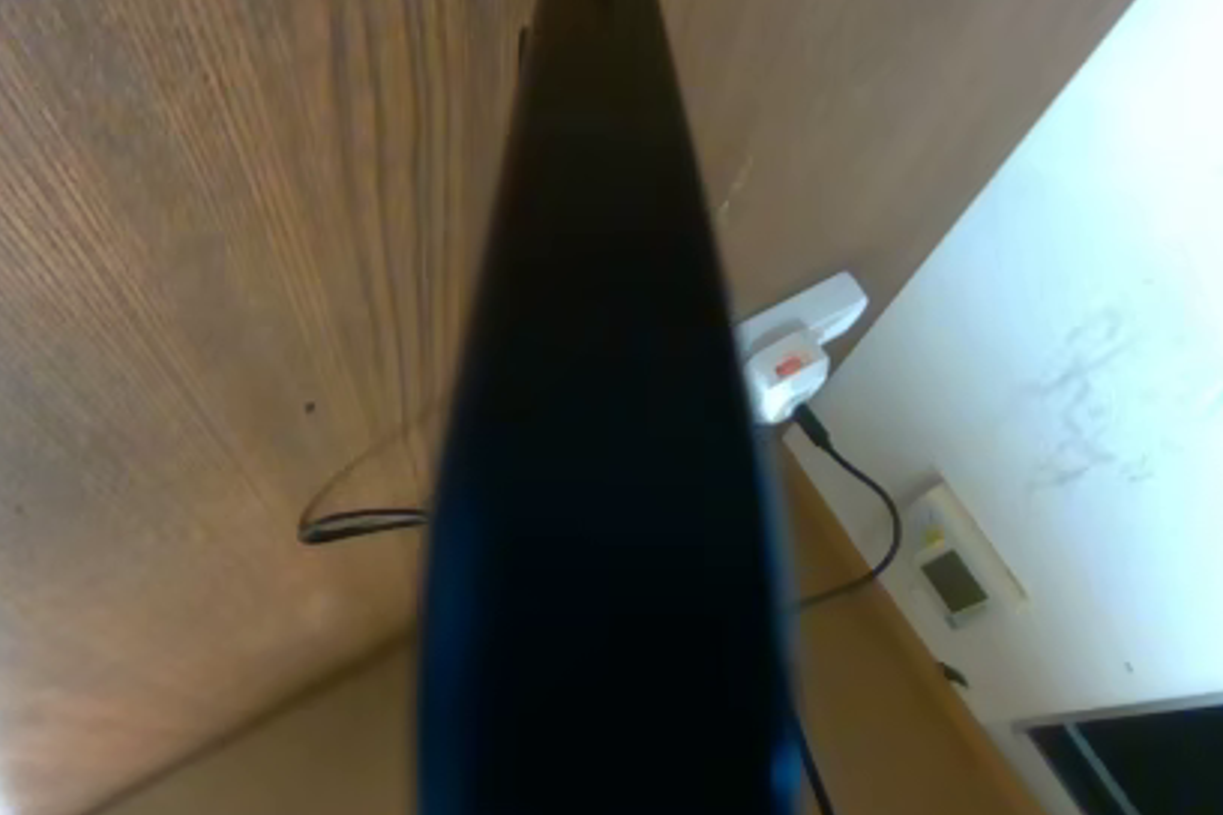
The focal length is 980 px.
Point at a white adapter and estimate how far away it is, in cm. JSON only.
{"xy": [783, 337], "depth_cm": 60.7}
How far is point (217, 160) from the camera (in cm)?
24.5
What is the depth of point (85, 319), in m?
0.272
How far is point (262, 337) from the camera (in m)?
0.328
